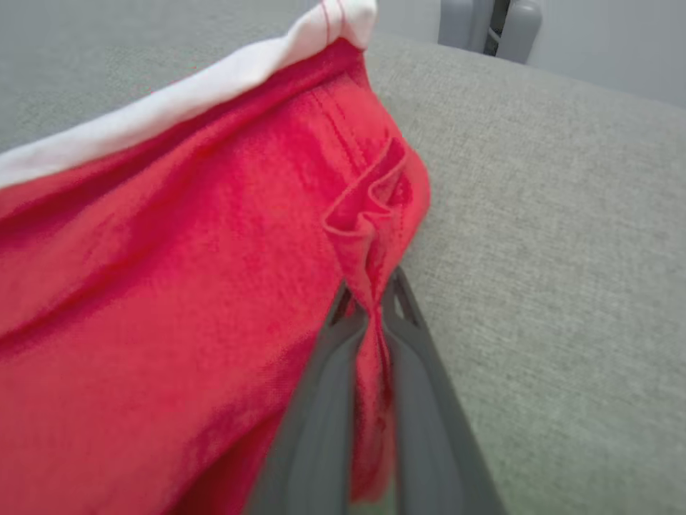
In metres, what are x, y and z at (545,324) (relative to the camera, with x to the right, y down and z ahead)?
(0.072, 0.024, 0.117)

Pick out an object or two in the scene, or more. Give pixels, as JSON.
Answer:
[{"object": "red shorts", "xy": [136, 272]}]

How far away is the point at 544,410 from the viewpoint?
0.105m

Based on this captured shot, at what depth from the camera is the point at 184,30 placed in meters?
0.227

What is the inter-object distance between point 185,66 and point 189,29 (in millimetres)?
46

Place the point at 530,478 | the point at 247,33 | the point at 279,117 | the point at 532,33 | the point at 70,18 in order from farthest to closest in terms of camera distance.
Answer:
the point at 532,33
the point at 70,18
the point at 247,33
the point at 279,117
the point at 530,478

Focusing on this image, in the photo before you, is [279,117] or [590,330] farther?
[279,117]

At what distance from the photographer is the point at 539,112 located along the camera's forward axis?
0.557 feet

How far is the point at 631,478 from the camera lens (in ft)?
0.309

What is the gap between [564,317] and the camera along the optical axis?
117mm

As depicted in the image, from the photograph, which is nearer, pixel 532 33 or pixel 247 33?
pixel 247 33

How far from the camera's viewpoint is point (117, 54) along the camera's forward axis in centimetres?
21.5

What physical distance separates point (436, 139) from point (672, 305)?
0.385 ft

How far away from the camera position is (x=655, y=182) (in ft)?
0.472

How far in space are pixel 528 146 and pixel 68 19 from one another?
31.0 cm

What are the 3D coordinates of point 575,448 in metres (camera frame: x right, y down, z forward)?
(0.071, 0.059, 0.099)

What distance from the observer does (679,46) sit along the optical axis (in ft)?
1.013

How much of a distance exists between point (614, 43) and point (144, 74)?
445 millimetres
